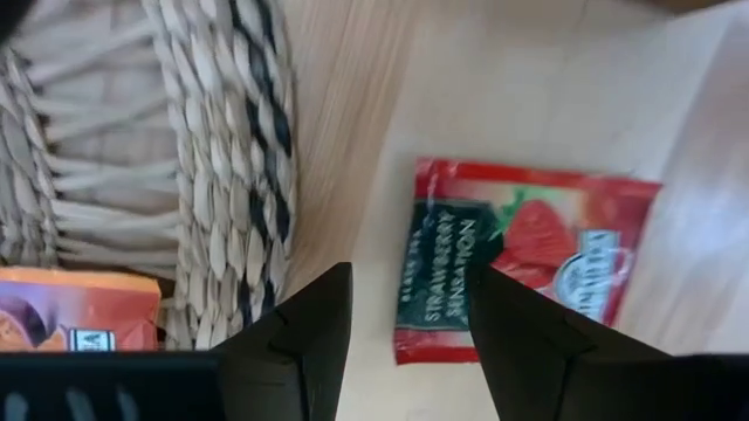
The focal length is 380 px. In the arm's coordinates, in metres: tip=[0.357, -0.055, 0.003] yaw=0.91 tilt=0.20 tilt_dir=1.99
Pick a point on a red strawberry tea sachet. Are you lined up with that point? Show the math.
Red strawberry tea sachet: pixel (527, 252)
Going straight down, the gripper lands at: (407, 272)
Error right in the picture ≈ 0.037 m
Error up in the picture ≈ 0.006 m
Picture right, in the arm's axes = (cos(yaw), sin(yaw)) = (cos(0.91), sin(0.91)) = (0.614, 0.790)
Picture up, in the arm's axes = (-sin(yaw), cos(yaw)) = (-0.790, 0.614)
Move = error right × picture right + error up × picture up = 0.037 × (0.614, 0.790) + 0.006 × (-0.790, 0.614) = (0.018, 0.033) m
Target = tip + move = (0.357, -0.055) + (0.018, 0.033) = (0.375, -0.022) m
Length of the move = √(0.018² + 0.033²) = 0.038 m
Lined up (within 0.02 m)? 0.038 ≥ 0.02, so no
